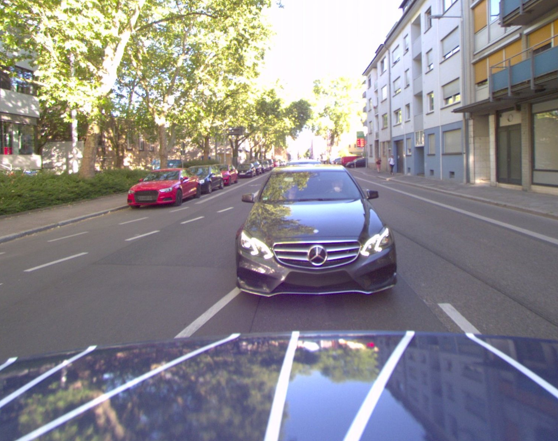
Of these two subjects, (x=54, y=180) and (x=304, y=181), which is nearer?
(x=304, y=181)

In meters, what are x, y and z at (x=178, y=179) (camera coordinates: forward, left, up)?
(13.38, 3.86, 1.65)

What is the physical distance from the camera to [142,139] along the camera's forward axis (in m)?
51.5

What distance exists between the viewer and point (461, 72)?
54.0 feet

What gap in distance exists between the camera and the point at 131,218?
37.3 feet

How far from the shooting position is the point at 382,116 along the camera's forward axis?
34.3 meters

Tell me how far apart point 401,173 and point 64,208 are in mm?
25380

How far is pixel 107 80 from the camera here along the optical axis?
14.6 m

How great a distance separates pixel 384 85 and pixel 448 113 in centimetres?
1598

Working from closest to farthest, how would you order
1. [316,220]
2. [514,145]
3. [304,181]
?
[316,220]
[304,181]
[514,145]

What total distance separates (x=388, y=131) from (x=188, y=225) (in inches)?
1100

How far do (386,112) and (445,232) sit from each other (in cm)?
2799

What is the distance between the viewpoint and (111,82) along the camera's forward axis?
574 inches

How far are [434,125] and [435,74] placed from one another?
318 cm

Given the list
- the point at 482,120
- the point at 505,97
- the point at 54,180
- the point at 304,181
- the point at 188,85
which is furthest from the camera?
the point at 188,85

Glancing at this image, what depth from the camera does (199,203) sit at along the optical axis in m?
14.3

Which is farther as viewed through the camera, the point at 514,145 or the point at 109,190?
the point at 109,190

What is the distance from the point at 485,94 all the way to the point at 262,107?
21.0 meters

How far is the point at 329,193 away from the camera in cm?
563

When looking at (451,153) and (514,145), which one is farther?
(451,153)

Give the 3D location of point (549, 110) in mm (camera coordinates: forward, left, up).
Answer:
(10920, -9520, 3805)

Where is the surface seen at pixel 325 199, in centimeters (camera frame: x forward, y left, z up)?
(575, -80, 37)

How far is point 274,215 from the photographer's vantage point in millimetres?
4710
